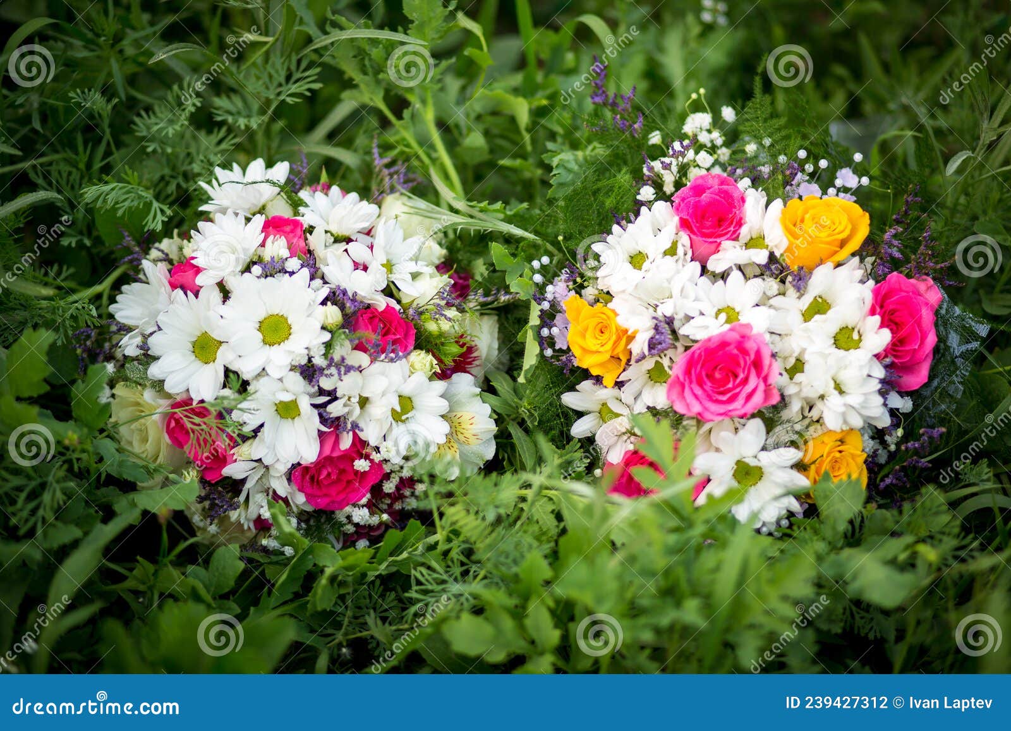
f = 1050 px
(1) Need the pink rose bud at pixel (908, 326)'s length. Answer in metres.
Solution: Probably 0.068m.
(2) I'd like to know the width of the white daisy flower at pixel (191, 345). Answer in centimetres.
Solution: Around 6.1cm across.
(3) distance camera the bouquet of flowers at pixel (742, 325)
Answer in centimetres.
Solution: The camera is 61.3cm from the bouquet of flowers at pixel (742, 325).
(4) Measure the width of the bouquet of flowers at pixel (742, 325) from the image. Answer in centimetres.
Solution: Maybe 23.6cm.
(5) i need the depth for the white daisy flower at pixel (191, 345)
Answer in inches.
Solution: Close to 25.2in.
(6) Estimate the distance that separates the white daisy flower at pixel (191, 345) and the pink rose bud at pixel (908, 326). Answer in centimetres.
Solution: That's roughly 43.3cm.
